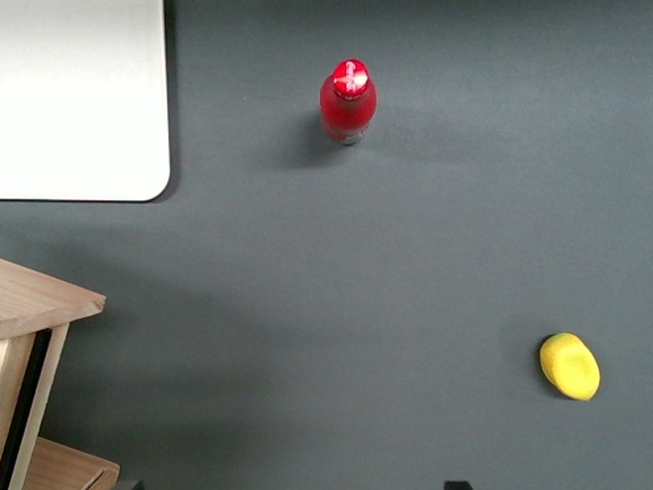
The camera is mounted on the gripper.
- Seen from in front of a backlit sign showing this photo, does the red bottle near 348,100 appear to the left or right of the yellow fruit near 568,364?
- left
- Seen from the camera, does reaching the yellow fruit near 568,364 from its right put the hand between the red bottle near 348,100 and the yellow fruit near 568,364?
- no
- Does the left side of the frame lie nearer to the beige tray near 25,92 than the right side does?
- yes
